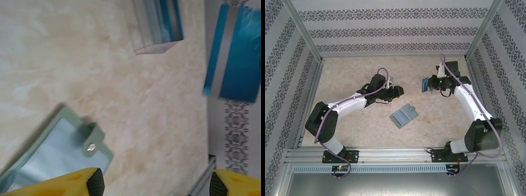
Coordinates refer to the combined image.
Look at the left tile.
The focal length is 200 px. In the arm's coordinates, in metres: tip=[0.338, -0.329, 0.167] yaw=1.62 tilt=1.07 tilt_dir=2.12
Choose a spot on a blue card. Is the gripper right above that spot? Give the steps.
Blue card: at (241, 54)
Spot straight below the gripper: (12, 141)
Error right in the image ≈ 0.118 m
Error up in the image ≈ 0.080 m
Image right, in the arm's axes = (cos(yaw), sin(yaw)) = (cos(1.62), sin(1.62)) = (-0.049, 0.999)
Image up, in the arm's axes = (-sin(yaw), cos(yaw)) = (-0.999, -0.049)
Move = error right × image right + error up × image up = 0.118 × (-0.049, 0.999) + 0.080 × (-0.999, -0.049) = (-0.086, 0.114) m
New position = tip + move = (0.338, -0.329) + (-0.086, 0.114) = (0.252, -0.215) m
Distance to move = √((-0.086)² + 0.114²) = 0.143 m
Lined up (within 0.02 m)? 0.143 ≥ 0.02, so no
